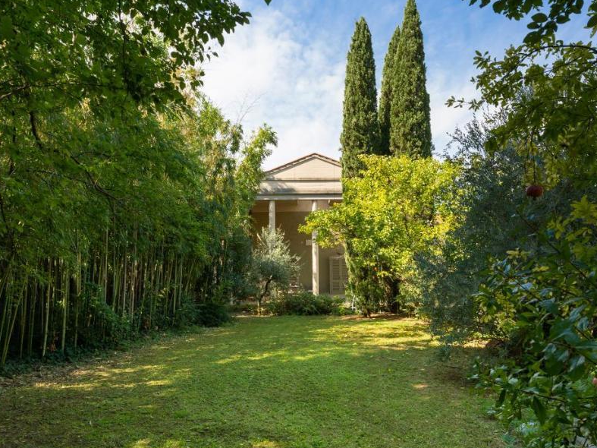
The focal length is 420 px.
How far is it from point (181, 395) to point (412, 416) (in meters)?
2.65

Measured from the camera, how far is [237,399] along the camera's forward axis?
4.79 meters

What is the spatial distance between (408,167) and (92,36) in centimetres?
909

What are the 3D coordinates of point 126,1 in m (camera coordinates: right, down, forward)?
(-1.11, -1.43, 2.77)

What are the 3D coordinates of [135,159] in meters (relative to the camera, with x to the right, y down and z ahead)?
(-1.62, -0.63, 4.20)

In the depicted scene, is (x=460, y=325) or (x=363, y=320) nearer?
(x=460, y=325)

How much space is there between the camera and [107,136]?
430cm

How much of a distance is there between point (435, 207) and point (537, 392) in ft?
32.5

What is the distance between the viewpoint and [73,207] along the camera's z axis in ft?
16.6

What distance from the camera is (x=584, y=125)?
5.14 ft

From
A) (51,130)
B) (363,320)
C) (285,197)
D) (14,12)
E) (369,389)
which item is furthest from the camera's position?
(285,197)

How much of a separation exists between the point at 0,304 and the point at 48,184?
3375 mm

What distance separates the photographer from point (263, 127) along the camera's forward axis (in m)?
13.0

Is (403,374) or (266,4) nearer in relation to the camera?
(266,4)

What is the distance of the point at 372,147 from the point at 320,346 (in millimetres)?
8901

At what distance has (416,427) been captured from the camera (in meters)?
3.93

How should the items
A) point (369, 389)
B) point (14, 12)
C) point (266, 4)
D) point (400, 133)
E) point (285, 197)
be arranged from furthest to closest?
point (285, 197)
point (400, 133)
point (369, 389)
point (14, 12)
point (266, 4)

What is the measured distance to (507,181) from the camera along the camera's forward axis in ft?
17.3

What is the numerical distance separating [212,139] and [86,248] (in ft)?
18.3

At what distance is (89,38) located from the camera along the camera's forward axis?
314cm

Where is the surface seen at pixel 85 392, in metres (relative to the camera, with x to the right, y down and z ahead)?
(-2.64, 2.10, 5.16)

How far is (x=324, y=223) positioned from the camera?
475 inches

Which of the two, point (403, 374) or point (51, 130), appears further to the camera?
point (403, 374)
